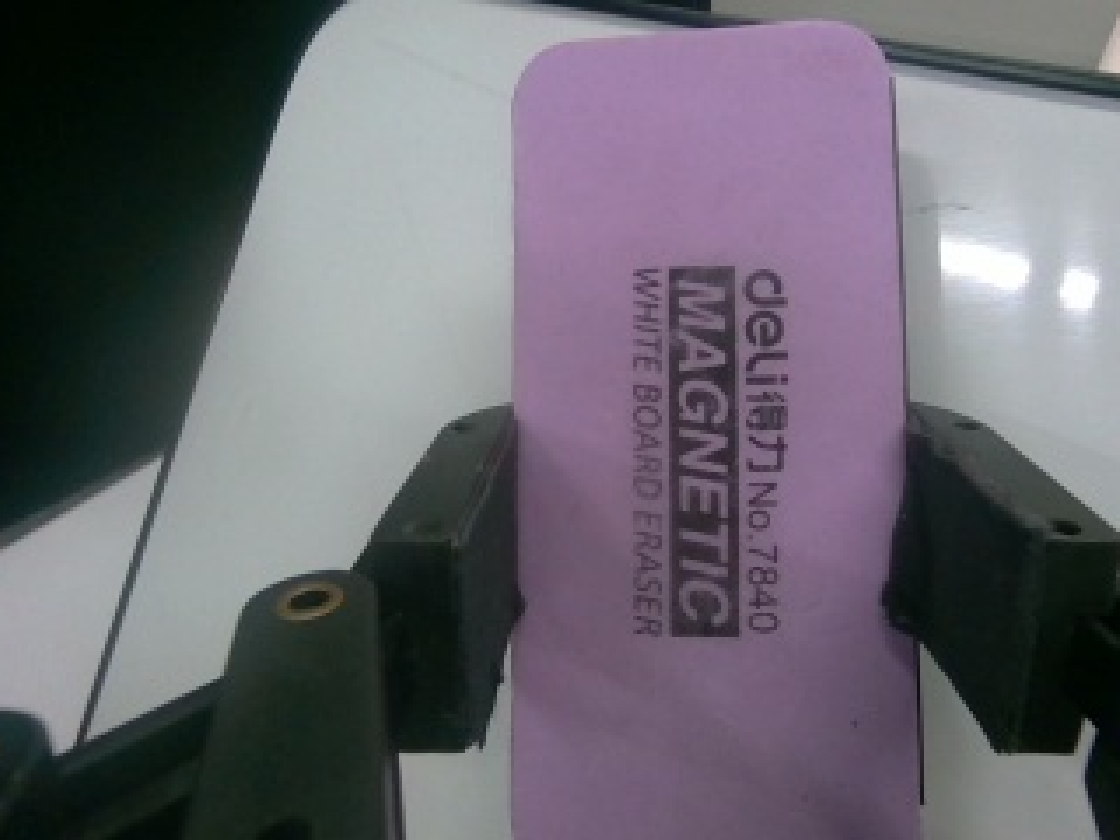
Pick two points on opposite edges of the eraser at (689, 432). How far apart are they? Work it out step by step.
Actual size ≈ 4.7 cm
Endpoints: (519, 432), (901, 432)
Apparent size = 901 − 519 = 382 px
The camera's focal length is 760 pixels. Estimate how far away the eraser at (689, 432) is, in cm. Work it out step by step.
Depth = focal length × actual size ÷ apparent size = 760 × 4.7 ÷ 382 = 9.4 cm
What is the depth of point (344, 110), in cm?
18.2
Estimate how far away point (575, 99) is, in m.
0.098
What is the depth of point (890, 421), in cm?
9.2
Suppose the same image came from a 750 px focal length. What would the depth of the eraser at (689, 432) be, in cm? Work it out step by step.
Depth = focal length × actual size ÷ apparent size = 750 × 4.7 ÷ 382 = 9.2 cm
